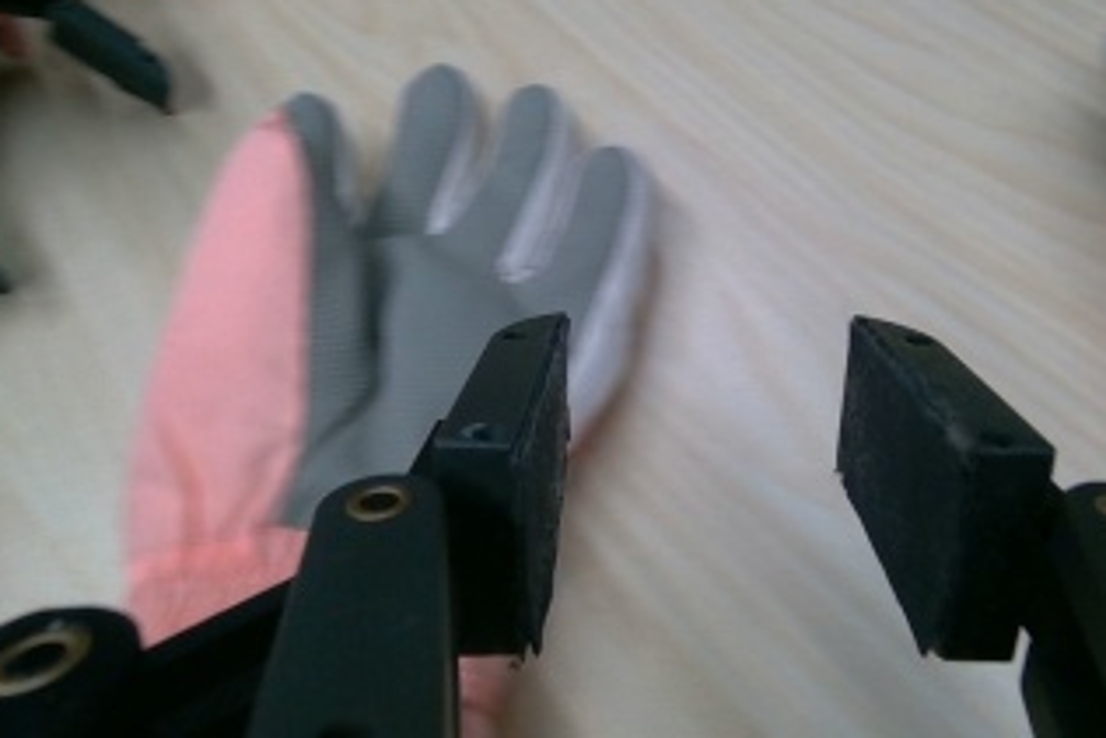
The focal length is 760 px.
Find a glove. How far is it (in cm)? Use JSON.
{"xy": [351, 288], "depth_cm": 17.4}
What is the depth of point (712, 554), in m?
0.18
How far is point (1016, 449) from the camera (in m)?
0.07
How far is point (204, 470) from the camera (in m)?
0.16
